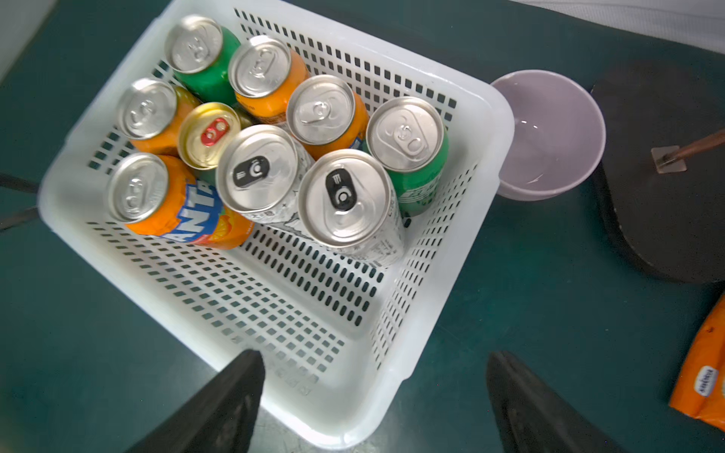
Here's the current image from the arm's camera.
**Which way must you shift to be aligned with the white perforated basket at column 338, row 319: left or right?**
Left

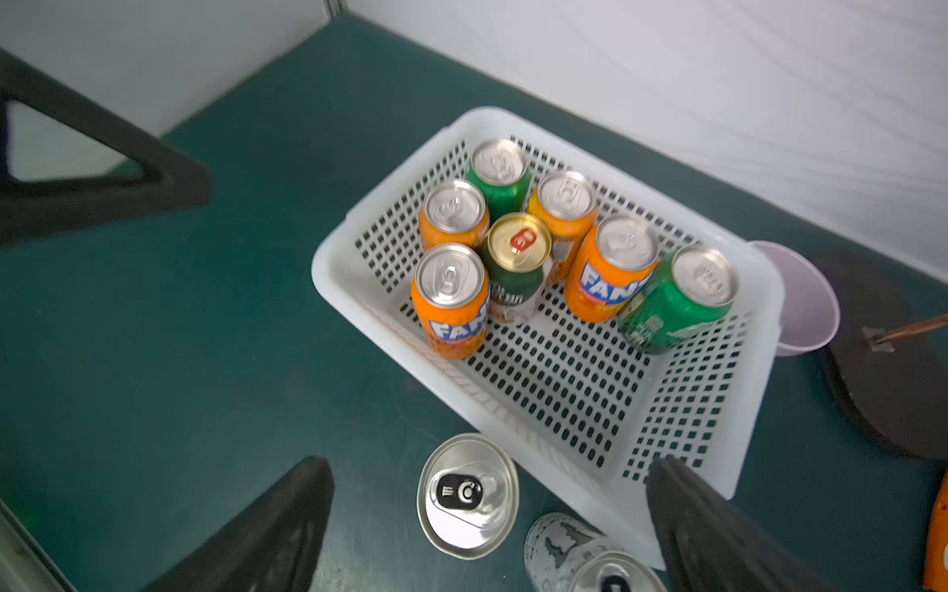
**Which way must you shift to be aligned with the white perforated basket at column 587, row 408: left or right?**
Right

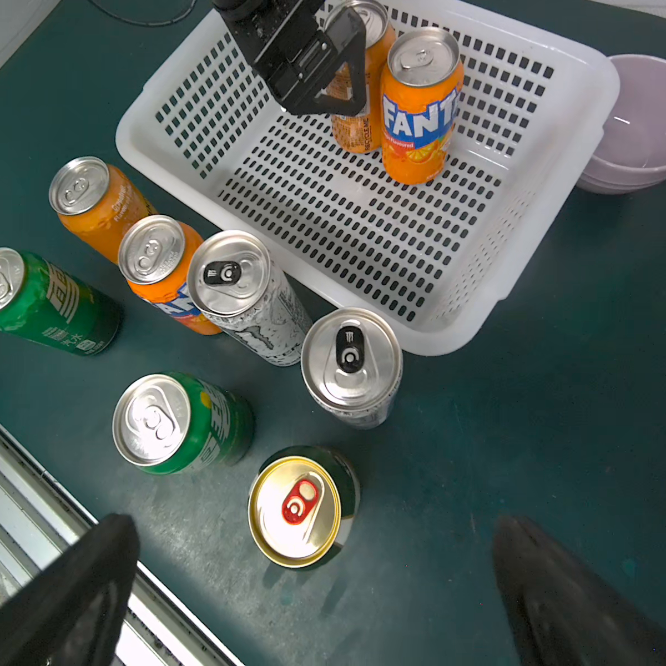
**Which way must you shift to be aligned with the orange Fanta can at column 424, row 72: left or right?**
Right

